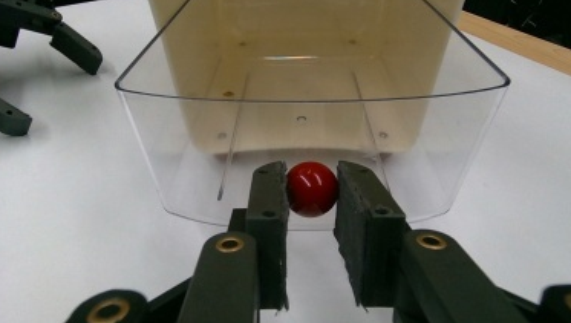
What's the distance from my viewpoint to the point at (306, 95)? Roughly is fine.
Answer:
25 centimeters
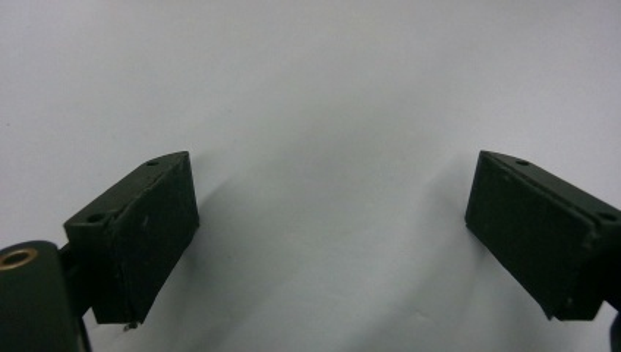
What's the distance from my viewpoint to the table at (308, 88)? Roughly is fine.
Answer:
12 centimeters
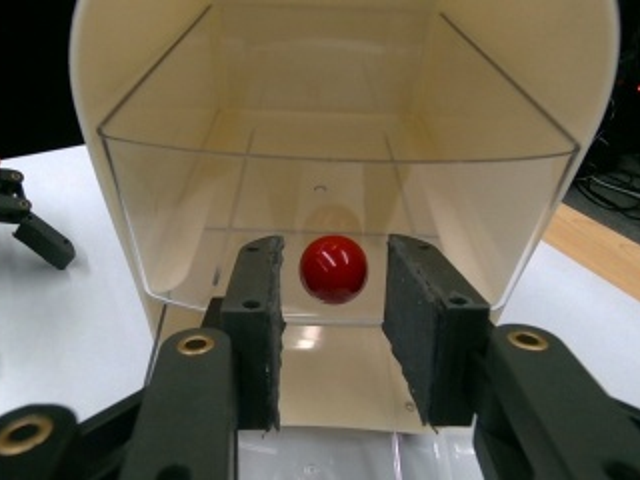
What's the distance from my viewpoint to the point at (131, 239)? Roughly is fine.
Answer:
13 centimeters
